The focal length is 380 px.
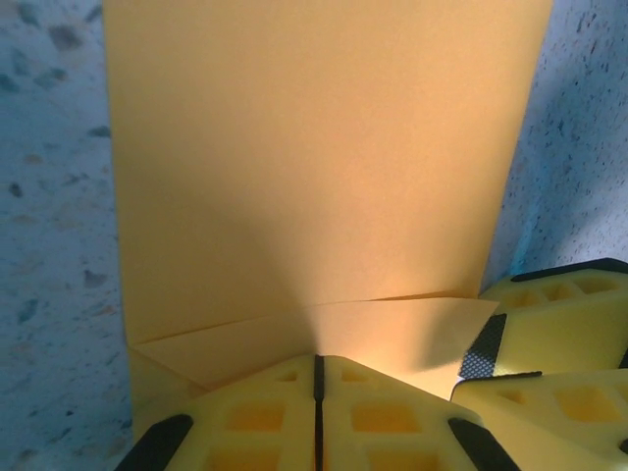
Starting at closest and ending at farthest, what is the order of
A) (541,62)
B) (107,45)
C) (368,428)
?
1. (107,45)
2. (368,428)
3. (541,62)

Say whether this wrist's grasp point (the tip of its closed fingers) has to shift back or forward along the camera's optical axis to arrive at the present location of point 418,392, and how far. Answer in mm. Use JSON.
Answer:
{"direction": "back", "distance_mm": 23}

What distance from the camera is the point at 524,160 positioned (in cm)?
12.8

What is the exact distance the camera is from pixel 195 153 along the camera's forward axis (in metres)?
0.060

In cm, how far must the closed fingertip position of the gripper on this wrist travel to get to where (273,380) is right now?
2.1

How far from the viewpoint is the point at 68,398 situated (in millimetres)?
61

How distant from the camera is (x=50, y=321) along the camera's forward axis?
0.056m

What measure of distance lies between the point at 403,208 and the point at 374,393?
0.044 m

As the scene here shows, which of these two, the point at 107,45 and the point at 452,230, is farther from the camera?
the point at 452,230

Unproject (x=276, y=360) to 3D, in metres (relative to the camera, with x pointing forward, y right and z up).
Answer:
(0.086, -0.008, -0.028)

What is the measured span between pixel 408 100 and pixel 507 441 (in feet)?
0.271

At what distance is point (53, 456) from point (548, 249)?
0.181 metres

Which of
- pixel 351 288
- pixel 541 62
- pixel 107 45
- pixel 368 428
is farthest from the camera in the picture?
pixel 541 62

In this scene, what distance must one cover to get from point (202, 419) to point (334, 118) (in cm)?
5.8

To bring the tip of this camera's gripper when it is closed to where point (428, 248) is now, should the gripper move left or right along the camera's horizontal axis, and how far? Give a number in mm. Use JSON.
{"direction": "right", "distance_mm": 30}

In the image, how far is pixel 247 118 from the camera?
0.206 feet

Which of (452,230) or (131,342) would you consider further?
(452,230)

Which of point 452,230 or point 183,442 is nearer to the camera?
point 183,442

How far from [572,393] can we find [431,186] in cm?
6.0

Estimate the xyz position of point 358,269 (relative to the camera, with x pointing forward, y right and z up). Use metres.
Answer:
(0.091, 0.011, -0.008)

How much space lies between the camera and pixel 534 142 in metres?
0.128

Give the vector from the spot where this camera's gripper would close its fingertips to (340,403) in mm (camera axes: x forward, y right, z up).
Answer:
(-27, 3, 5)

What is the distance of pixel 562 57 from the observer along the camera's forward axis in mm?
122

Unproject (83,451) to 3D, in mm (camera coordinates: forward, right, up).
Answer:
(65, -39, -37)

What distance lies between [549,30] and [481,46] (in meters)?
0.037

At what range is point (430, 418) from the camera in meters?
0.062

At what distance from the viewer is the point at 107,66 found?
1.98 inches
